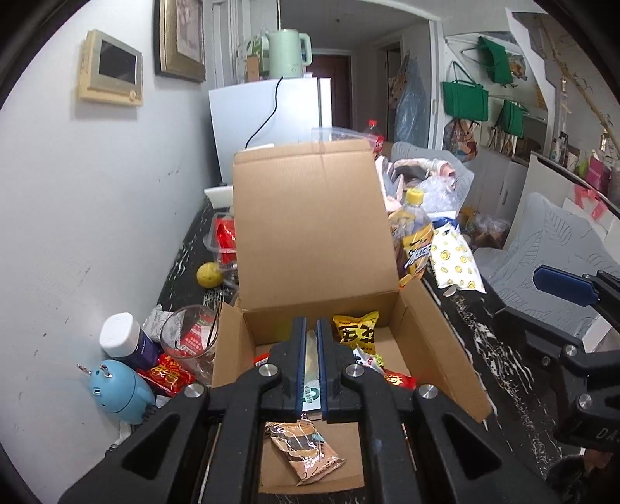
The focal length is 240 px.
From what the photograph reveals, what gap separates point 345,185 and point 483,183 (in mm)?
2302

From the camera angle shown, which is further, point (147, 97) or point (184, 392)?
point (147, 97)

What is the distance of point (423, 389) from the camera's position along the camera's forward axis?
0.212ft

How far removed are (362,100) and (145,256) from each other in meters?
3.584

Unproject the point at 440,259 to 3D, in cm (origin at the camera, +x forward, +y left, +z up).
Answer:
(46.2, -28.5, 0.5)

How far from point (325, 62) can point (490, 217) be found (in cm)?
320.1

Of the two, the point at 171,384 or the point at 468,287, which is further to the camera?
the point at 468,287

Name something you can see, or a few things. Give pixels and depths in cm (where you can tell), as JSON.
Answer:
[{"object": "thin white sachet", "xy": [310, 382]}, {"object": "brown wrapper", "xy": [306, 454], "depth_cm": 21.5}, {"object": "cardboard box", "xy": [438, 349], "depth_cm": 24.3}]

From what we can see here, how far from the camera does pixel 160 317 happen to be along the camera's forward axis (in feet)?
1.196

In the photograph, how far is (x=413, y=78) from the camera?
1.538 metres

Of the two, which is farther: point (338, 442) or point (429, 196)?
point (429, 196)

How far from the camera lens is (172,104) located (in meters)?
0.561

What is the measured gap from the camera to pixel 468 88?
115.8 centimetres

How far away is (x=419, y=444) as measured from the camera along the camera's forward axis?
0.051 meters

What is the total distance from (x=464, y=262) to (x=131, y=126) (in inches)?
31.77

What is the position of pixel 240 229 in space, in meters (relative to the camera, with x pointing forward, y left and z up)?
(0.329, 0.097, 0.046)

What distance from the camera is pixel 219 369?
0.221m

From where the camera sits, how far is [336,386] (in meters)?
0.073
